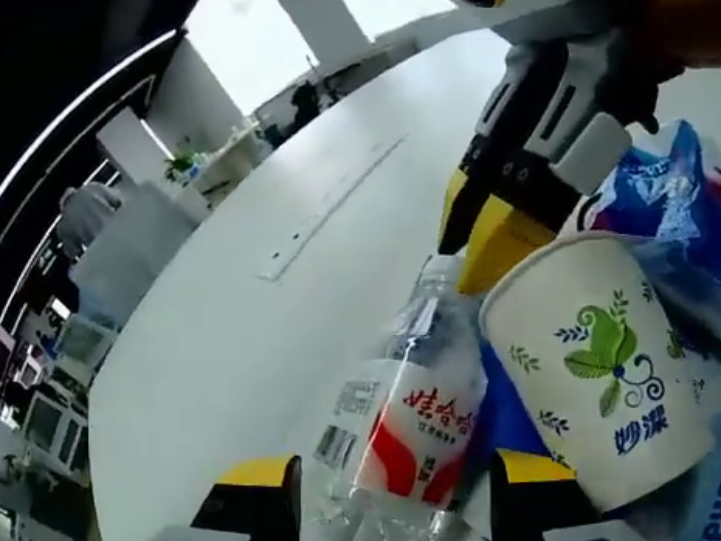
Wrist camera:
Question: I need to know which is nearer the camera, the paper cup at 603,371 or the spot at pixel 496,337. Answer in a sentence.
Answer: The paper cup at 603,371 is closest.

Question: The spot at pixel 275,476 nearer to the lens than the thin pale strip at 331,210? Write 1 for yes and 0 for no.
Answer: 1

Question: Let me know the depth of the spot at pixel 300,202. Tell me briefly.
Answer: Close to 48.1 centimetres.

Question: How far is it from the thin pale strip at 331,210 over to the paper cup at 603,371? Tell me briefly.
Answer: Around 36.1 centimetres.

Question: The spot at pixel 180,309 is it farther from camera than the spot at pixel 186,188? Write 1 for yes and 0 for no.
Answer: 0

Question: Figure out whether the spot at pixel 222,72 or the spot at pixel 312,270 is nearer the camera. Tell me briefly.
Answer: Looks like the spot at pixel 312,270.

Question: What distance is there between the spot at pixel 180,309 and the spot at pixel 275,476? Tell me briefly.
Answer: Just about 48.2 centimetres.

